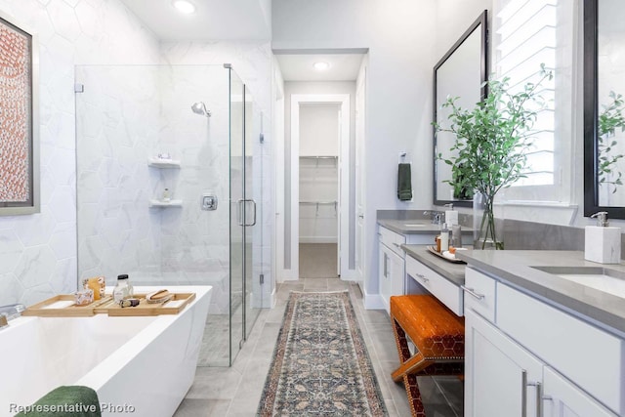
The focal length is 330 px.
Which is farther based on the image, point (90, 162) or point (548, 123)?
point (90, 162)

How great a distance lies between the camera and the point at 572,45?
56.8 inches

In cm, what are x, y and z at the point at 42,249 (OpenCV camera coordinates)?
(-143, 22, 174)

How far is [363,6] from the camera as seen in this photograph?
10.6ft

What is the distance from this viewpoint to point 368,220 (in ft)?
10.8

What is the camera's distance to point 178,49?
10.1ft

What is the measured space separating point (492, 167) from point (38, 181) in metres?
2.26

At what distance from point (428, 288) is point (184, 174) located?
1886 mm

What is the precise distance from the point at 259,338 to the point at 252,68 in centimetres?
243

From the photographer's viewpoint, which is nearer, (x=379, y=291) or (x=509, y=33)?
(x=509, y=33)

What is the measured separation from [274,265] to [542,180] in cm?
254

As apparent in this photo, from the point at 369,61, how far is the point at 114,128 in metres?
2.35

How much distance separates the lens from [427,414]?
1.66 metres

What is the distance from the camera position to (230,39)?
3.08 m

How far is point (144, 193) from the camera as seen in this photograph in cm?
249

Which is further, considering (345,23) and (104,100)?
(345,23)

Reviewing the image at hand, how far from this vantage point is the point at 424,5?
126 inches

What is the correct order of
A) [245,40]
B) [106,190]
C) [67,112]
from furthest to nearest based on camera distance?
1. [245,40]
2. [106,190]
3. [67,112]

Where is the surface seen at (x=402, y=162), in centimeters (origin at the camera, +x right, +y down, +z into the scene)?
(90, -46, 325)

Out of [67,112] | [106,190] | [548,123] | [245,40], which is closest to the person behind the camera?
[548,123]

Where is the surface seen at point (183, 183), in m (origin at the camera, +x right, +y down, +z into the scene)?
(-0.98, -0.19, 2.48)

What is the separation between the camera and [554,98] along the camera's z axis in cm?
156

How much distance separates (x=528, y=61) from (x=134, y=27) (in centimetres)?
282
